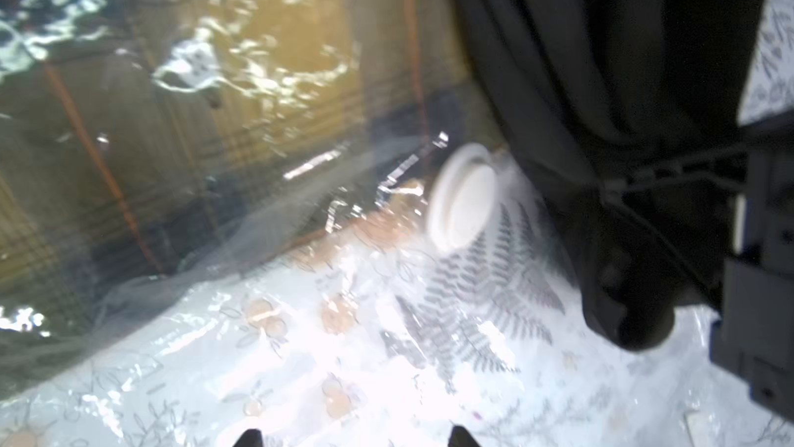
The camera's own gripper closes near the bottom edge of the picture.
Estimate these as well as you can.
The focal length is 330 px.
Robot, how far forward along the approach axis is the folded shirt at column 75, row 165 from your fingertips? Roughly 1.7 in
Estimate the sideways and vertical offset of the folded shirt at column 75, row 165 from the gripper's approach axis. 3.4 in left, 2.5 in up
